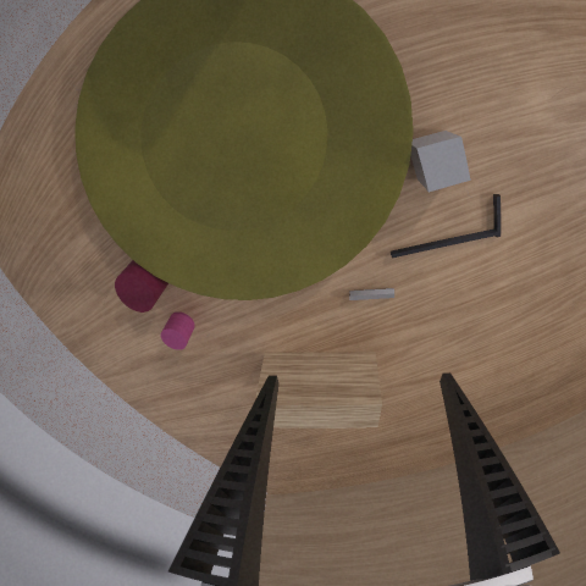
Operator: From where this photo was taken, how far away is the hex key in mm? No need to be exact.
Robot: 207 mm.
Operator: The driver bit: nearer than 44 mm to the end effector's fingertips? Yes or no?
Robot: No.
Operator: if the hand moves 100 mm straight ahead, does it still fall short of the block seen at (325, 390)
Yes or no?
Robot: No.
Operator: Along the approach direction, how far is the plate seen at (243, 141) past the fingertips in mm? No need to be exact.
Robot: 103 mm.
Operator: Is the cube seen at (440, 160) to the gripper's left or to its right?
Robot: Right.
